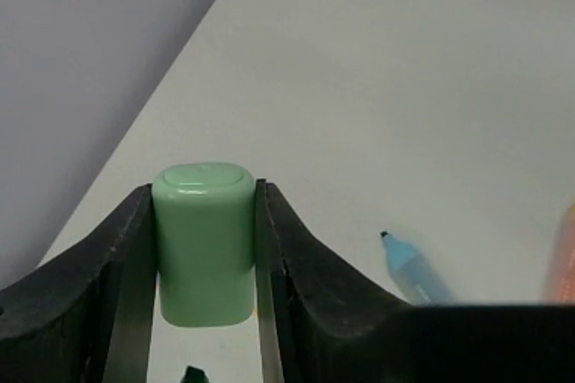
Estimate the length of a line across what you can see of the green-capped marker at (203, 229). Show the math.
True size ≈ 4.0 cm
Edges: (203, 164), (203, 326)
Size in the image = 326 − 164 = 162 px
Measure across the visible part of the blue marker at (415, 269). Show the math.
True size ≈ 2.4 cm
Edges: (396, 284), (427, 261)
Size in the image = √((427 − 396)² + (284 − 261)²) = 39 px
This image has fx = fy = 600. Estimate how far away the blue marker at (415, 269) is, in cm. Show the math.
Distance from the camera = focal length × true size ÷ size in the image = 600 × 2.4 ÷ 39 = 36.9 cm
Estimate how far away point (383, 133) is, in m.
0.456
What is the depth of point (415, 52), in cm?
47.3
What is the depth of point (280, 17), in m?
0.588
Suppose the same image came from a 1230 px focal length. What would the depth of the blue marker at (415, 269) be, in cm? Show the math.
Distance from the camera = focal length × true size ÷ size in the image = 1230 × 2.4 ÷ 39 = 75.7 cm
